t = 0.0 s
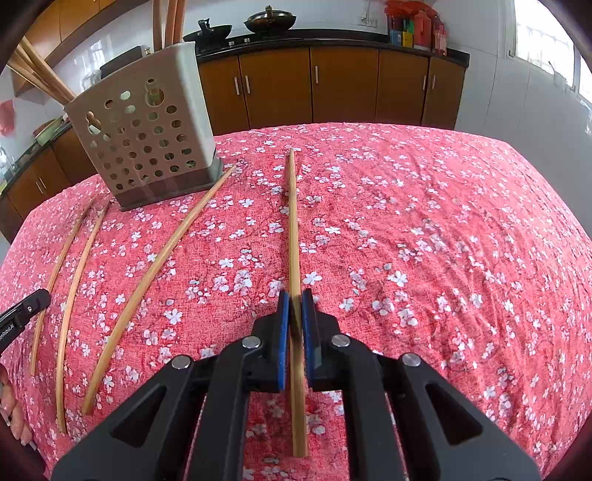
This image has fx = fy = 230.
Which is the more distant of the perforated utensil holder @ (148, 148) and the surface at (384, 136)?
The surface at (384, 136)
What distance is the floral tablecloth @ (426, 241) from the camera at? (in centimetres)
15.2 cm
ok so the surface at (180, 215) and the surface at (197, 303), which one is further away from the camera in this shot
The surface at (180, 215)
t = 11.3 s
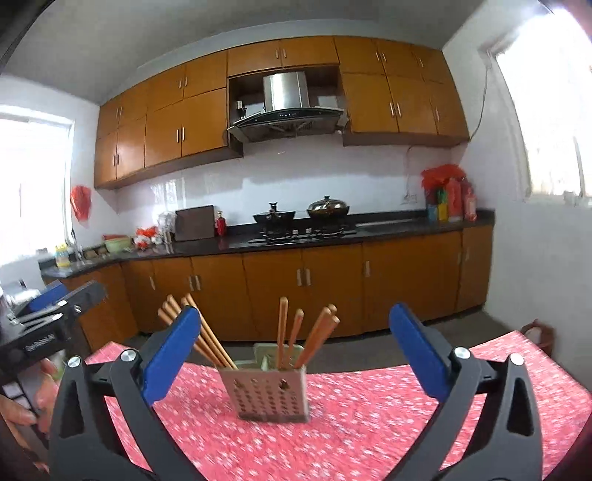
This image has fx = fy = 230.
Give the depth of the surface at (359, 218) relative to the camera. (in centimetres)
190.8 cm
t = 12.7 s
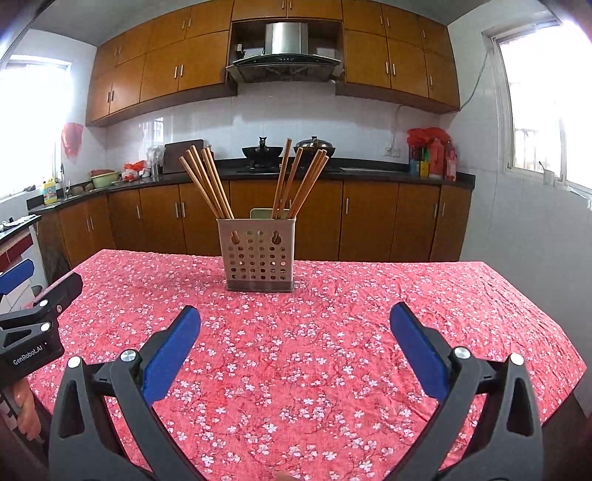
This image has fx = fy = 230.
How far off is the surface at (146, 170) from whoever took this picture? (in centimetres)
181.0 cm
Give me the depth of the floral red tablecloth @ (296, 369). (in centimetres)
25.0 cm
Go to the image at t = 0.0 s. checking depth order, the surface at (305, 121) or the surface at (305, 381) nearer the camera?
The surface at (305, 381)
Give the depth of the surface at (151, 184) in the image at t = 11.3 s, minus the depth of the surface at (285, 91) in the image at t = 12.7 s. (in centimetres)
27.1 cm
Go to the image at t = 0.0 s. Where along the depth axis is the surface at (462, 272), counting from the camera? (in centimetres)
13.0 cm
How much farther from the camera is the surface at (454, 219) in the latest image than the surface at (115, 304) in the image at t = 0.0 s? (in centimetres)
142.2 cm
